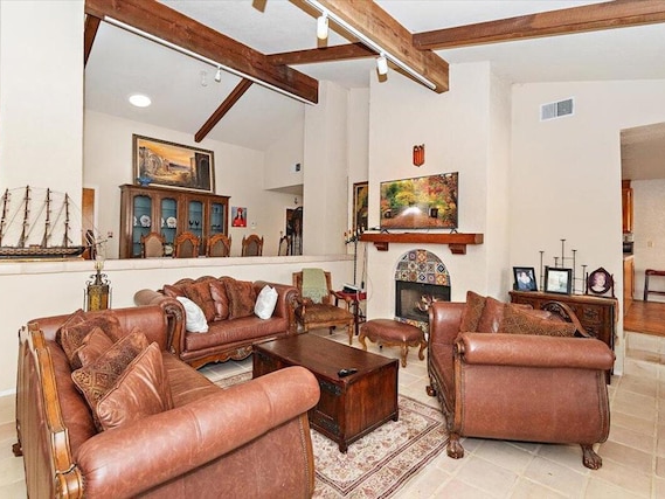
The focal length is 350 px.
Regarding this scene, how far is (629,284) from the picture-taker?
593 centimetres

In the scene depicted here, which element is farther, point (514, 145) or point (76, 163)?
point (514, 145)

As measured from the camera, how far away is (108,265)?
11.8 ft

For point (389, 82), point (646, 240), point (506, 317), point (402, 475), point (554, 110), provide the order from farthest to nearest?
point (646, 240) > point (389, 82) > point (554, 110) > point (506, 317) > point (402, 475)

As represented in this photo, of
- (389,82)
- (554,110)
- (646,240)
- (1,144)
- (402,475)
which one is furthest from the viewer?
(646,240)

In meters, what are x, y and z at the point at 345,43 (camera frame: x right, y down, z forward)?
(0.16, -2.49, 4.25)

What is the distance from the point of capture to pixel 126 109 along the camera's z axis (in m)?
5.93

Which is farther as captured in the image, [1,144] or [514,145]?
[514,145]

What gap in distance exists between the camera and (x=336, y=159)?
6181 millimetres

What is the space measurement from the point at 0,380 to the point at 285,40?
15.0ft

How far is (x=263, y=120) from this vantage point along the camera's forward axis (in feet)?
22.8

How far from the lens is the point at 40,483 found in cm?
127

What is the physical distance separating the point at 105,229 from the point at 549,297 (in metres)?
6.65

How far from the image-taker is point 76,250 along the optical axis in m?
3.46

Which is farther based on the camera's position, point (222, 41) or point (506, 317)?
point (222, 41)

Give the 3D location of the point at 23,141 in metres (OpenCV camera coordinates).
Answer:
(-2.77, -0.97, 3.28)

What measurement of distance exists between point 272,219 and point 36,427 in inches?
280

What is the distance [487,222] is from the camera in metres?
4.01

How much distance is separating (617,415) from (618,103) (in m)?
3.07

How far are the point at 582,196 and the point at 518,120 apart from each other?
4.00 ft

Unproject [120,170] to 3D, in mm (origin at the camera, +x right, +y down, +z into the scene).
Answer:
(-3618, -1366, 6186)

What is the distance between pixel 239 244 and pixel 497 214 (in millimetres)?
5270

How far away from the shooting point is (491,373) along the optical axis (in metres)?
2.05
